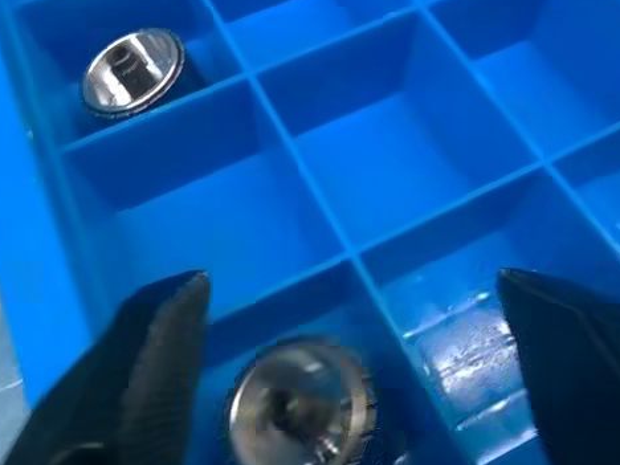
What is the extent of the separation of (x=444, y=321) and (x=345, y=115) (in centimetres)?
7.2

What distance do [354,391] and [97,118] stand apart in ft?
0.368

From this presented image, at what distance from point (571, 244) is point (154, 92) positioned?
0.121 m

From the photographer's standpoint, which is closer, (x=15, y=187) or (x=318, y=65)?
(x=15, y=187)

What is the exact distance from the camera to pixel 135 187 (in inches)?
5.98

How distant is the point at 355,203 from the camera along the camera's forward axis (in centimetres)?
15.6

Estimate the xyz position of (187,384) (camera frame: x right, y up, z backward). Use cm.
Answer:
(-2.1, -2.7, -9.0)

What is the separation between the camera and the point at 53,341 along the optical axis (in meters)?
0.095

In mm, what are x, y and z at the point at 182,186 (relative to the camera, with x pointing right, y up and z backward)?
(-39, 14, -160)

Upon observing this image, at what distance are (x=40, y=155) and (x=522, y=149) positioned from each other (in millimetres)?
115

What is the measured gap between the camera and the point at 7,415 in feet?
0.464

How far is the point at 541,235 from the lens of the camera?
0.437ft

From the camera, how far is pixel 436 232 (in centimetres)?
13.2

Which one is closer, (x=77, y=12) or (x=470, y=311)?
(x=470, y=311)

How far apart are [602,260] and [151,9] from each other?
0.499 ft

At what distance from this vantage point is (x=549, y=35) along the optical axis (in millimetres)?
171

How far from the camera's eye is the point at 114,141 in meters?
0.135

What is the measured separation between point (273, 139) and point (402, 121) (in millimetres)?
49

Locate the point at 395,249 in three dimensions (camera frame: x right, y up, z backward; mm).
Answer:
(21, -4, -129)

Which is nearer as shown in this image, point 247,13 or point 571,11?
point 571,11

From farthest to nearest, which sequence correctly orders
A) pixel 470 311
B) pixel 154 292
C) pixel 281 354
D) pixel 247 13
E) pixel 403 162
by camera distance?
pixel 247 13 > pixel 403 162 > pixel 470 311 > pixel 281 354 > pixel 154 292

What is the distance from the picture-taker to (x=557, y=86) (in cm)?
16.9

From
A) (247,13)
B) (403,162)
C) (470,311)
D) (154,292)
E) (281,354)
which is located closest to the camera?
(154,292)
